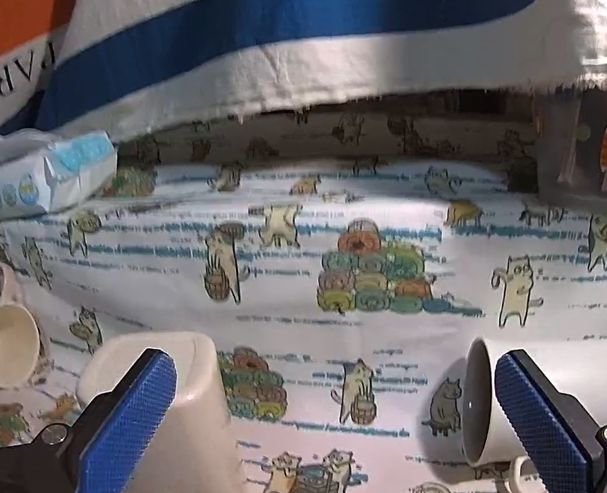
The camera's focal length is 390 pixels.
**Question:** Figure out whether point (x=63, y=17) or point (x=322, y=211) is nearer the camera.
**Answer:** point (x=322, y=211)

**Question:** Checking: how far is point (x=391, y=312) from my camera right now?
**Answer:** 0.248 m

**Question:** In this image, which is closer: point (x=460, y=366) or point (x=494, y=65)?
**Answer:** point (x=494, y=65)

